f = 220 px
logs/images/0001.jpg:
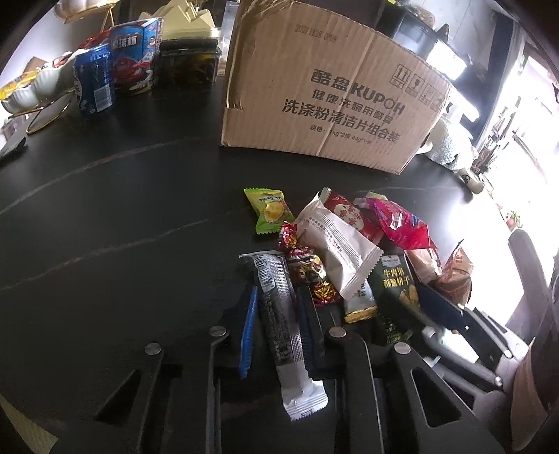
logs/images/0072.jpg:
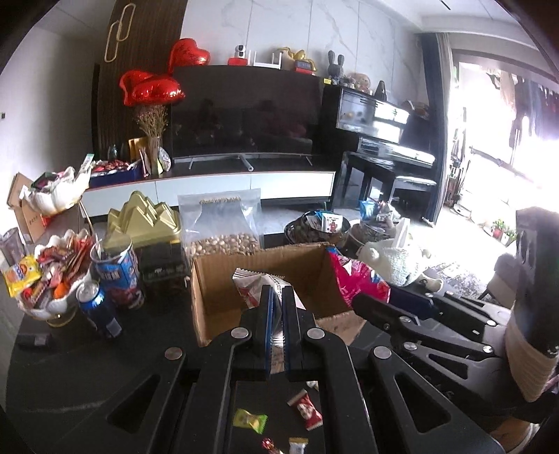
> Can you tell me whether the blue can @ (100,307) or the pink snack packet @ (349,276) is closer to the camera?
pink snack packet
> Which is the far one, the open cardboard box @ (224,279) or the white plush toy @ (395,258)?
white plush toy
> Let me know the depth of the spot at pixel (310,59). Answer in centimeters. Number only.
133.0
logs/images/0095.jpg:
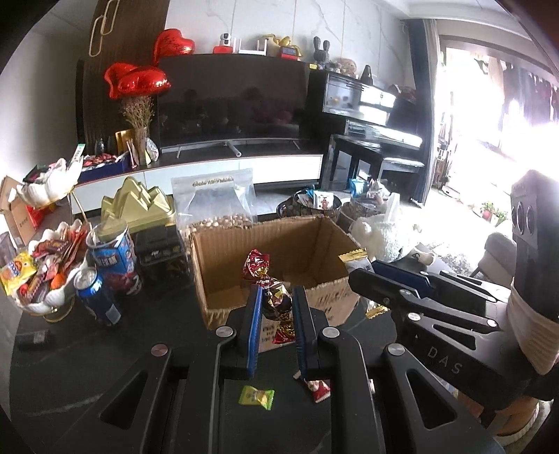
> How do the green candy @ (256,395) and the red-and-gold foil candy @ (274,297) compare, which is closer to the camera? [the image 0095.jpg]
red-and-gold foil candy
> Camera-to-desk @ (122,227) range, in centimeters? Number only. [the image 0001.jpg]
12.7
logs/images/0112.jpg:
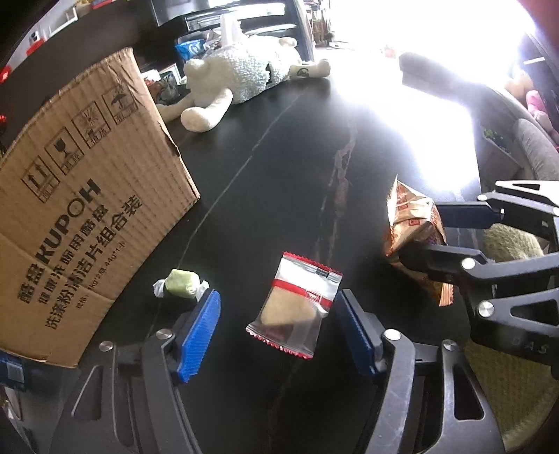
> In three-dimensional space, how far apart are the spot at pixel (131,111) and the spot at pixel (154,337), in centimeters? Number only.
12.4
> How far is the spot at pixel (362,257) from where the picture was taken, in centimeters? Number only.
14.6
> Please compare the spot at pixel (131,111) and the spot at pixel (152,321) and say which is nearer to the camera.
spot at pixel (131,111)
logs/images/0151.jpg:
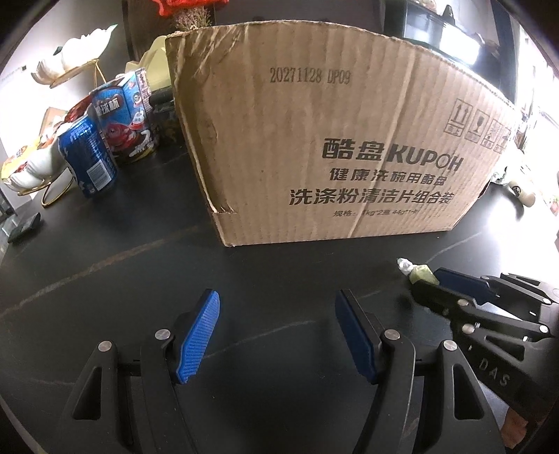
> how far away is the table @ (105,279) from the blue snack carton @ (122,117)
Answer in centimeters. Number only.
22.1
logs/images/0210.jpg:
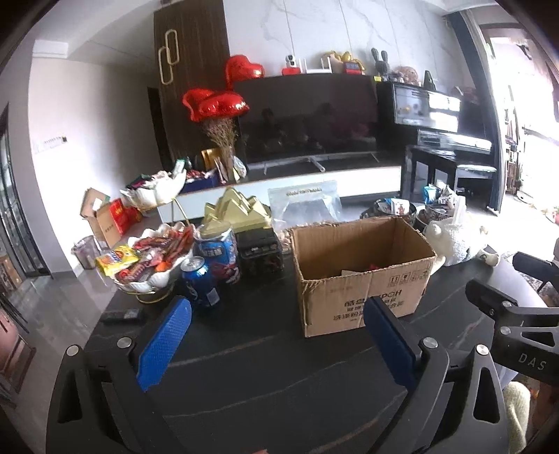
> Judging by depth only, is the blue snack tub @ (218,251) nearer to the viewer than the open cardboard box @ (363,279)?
no
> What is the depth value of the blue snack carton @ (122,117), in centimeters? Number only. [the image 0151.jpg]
20.6
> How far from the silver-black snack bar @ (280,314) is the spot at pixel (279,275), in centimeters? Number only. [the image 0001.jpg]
2.2
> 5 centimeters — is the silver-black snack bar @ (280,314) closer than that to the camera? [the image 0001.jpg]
no
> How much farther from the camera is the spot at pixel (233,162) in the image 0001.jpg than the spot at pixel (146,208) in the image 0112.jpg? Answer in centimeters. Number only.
4.5
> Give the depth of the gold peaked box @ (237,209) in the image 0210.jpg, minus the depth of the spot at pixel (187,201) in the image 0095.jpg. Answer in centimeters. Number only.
9.3
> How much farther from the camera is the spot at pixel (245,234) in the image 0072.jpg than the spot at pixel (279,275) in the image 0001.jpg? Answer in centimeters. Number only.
44.6
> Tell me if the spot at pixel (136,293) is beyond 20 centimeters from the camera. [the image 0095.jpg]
yes
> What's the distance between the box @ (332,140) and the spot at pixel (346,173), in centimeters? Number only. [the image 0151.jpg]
2.4
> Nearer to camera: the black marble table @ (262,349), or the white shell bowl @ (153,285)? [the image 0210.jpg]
black marble table
